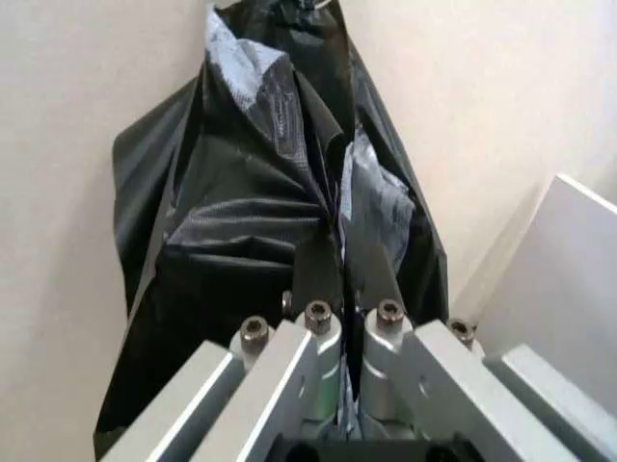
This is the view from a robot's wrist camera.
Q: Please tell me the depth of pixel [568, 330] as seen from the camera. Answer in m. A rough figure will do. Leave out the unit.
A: 0.63
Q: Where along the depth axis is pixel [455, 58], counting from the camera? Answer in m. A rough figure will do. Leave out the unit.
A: 0.38
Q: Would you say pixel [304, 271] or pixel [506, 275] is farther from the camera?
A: pixel [506, 275]
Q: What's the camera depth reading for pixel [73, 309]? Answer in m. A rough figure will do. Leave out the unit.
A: 0.30
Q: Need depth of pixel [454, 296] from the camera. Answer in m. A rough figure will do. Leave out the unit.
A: 0.70
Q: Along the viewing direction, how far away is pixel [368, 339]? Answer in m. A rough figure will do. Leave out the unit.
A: 0.09
